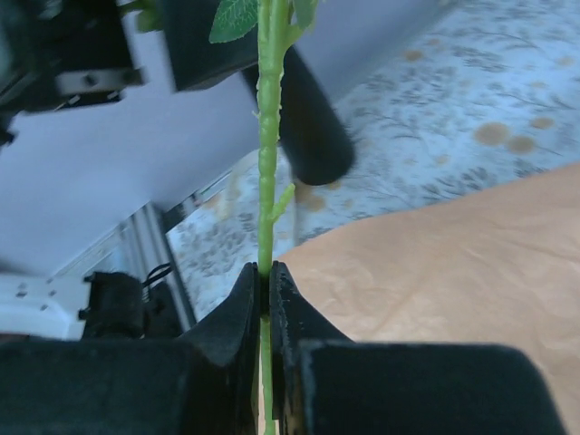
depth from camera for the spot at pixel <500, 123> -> Maybe 51.3 cm.
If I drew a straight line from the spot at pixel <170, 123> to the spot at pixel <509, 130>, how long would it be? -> roughly 51.7 cm
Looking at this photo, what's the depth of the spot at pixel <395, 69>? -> 65.8 cm, roughly.
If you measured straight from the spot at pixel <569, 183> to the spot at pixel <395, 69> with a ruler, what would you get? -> Roughly 33.2 cm.
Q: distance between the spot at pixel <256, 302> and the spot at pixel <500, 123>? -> ~51.6 cm
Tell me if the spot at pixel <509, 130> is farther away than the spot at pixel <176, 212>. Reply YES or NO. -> NO.
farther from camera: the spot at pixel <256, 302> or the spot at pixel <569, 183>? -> The spot at pixel <569, 183>, by depth.
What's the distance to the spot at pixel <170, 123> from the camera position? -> It's 67.9 cm away.
